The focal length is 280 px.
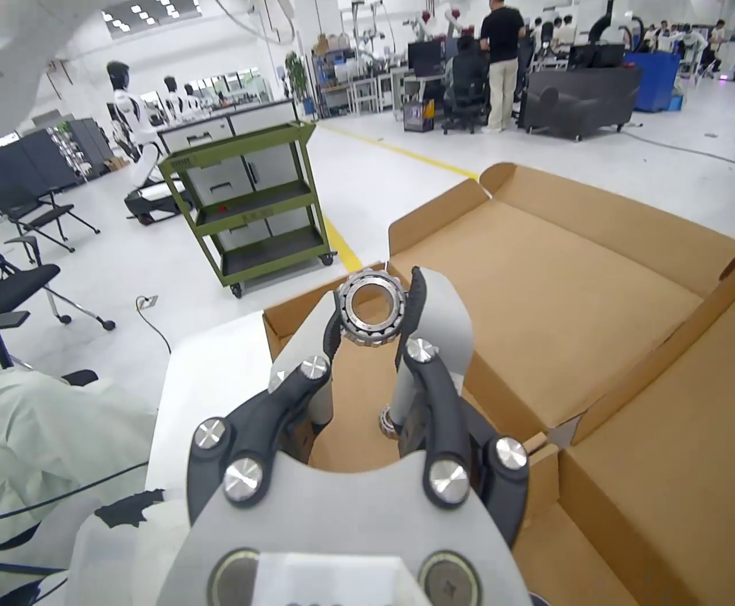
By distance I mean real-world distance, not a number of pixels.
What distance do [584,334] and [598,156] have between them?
309.7 cm

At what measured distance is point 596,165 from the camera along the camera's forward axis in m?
2.179

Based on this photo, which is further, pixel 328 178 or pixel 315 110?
pixel 315 110

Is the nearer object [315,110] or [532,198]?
[532,198]

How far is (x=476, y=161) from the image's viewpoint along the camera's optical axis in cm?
263.0

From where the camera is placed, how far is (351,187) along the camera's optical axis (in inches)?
102.33

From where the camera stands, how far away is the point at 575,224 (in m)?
0.335

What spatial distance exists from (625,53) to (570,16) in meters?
0.751

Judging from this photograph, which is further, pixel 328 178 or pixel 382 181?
pixel 328 178

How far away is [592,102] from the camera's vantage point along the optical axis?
2407mm

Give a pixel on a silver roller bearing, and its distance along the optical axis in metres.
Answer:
(372, 337), 0.125 metres

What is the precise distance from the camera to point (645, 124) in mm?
2752

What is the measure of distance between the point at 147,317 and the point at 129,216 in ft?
7.784

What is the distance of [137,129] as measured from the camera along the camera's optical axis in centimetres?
269.8

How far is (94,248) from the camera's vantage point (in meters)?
2.580

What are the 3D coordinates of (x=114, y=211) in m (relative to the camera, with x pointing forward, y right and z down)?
(3.400, -3.168, -1.031)

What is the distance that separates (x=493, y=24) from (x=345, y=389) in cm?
389.3

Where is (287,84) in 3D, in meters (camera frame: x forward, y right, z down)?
(5.068, -1.362, -3.944)

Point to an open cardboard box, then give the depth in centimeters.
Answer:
(551, 287), 30.3 centimeters
